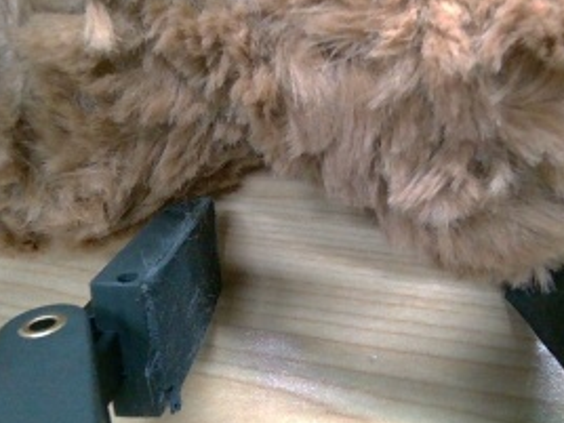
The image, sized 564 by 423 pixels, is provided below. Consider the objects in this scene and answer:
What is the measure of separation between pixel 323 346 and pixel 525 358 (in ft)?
0.15

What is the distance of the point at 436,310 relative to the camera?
106 millimetres

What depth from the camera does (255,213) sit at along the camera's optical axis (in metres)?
0.12

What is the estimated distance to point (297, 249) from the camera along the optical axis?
0.382ft

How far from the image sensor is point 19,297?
12.3 centimetres

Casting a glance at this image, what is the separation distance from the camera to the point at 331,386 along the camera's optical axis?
0.330 feet

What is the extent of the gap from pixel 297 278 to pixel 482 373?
0.05 metres

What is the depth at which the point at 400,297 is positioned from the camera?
0.11m

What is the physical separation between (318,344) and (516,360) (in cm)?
4.5

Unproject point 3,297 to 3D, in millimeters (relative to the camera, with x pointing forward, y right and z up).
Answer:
(124, -71, -22)

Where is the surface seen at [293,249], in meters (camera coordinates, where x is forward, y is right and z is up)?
(0.117, 0.003, -0.010)

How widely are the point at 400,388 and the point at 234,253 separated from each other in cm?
5.1

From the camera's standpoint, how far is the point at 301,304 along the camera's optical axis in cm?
11.0

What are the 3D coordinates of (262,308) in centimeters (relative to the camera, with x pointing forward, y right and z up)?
(11.0, -0.4, -2.3)

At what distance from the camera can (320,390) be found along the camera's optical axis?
10.0 centimetres

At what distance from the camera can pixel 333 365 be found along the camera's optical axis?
0.10 metres

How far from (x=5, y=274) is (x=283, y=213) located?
74mm
